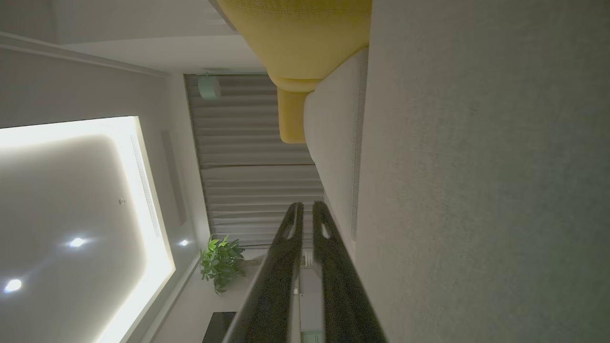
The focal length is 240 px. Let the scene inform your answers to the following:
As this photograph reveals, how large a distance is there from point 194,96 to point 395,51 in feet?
13.107

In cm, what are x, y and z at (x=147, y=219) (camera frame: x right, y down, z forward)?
(-211.7, 39.0, 312.4)

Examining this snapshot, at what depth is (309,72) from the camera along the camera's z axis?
45.72 inches

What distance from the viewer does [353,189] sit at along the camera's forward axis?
2.182ft

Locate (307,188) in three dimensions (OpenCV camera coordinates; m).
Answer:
(0.030, -0.035, 4.089)

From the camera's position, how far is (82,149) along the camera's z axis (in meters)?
2.191

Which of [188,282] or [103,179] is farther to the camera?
[188,282]

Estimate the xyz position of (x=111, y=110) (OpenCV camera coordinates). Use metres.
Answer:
(-2.099, -0.870, 2.480)

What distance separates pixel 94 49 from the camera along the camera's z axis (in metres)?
1.815

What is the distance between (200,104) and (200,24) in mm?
2226

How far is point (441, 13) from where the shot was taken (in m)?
0.174

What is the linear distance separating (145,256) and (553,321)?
12.675 feet

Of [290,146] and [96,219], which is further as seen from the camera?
[290,146]

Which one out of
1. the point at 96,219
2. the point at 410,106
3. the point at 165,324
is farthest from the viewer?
the point at 165,324

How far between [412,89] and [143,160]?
3.433m

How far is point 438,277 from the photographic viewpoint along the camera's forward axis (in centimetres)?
18.8

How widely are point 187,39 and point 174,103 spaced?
217.5cm

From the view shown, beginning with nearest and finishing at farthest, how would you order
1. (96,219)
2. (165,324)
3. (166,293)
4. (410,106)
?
1. (410,106)
2. (96,219)
3. (165,324)
4. (166,293)

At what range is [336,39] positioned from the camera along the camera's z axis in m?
0.572

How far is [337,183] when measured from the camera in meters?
0.755

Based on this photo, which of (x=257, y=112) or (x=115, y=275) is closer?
(x=115, y=275)

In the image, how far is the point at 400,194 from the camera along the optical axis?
0.247 meters

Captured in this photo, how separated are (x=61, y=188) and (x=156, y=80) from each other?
1.914 metres
